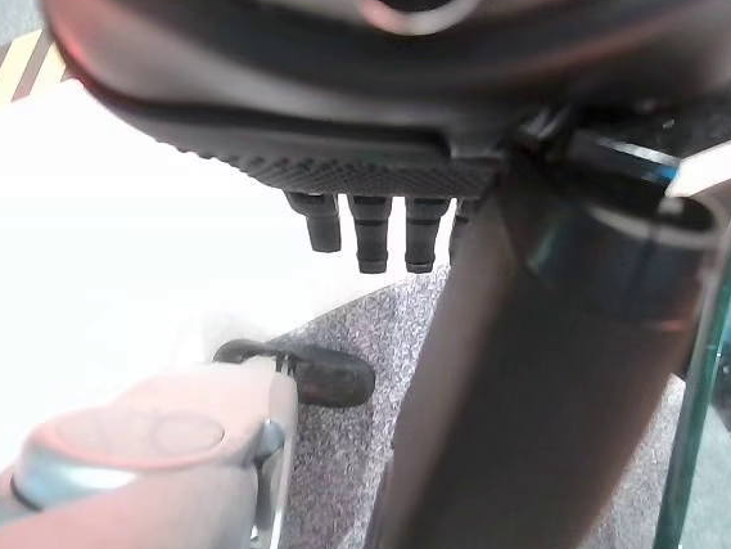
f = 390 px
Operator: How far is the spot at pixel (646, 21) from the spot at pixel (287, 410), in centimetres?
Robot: 26.5
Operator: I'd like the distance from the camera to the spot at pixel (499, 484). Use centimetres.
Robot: 7.3
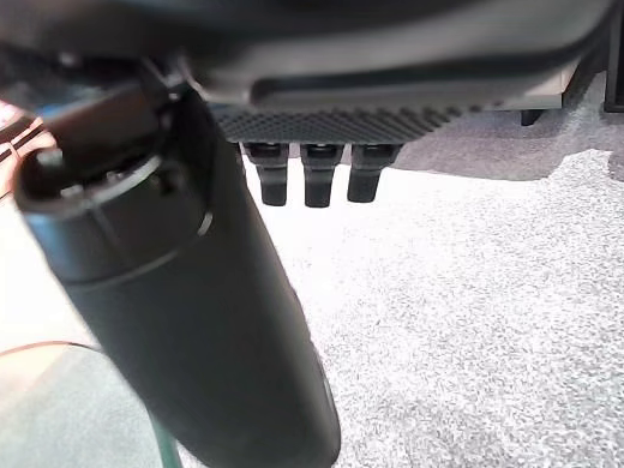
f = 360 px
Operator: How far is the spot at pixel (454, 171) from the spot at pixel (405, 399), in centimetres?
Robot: 46.3
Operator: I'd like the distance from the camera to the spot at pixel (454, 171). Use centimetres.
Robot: 75.4
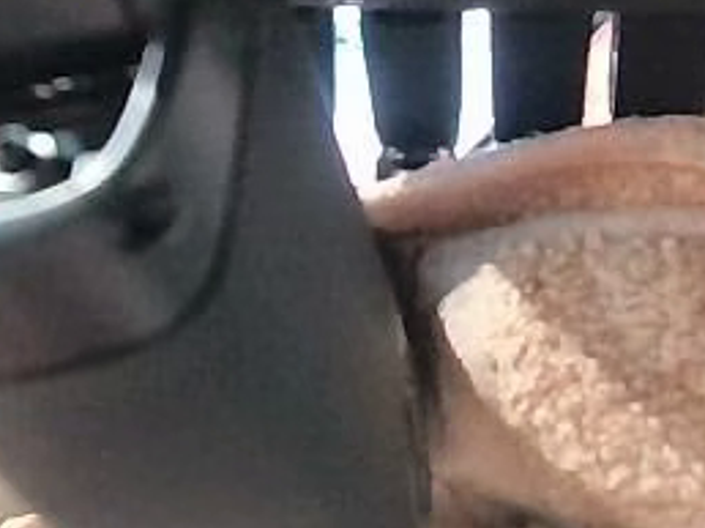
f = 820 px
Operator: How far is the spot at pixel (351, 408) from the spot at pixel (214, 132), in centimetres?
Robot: 3.2
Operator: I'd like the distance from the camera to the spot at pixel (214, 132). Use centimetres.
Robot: 6.0
